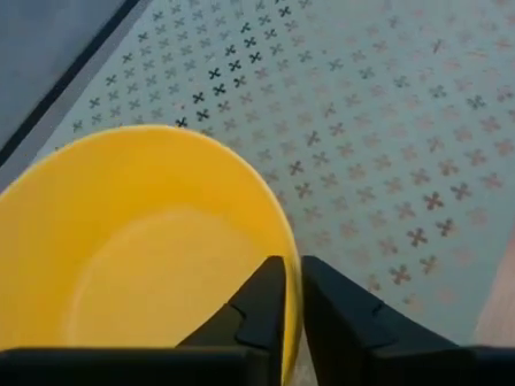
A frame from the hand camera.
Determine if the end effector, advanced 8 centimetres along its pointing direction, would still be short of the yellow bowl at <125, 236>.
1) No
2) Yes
1

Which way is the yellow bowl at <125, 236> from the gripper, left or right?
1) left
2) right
1

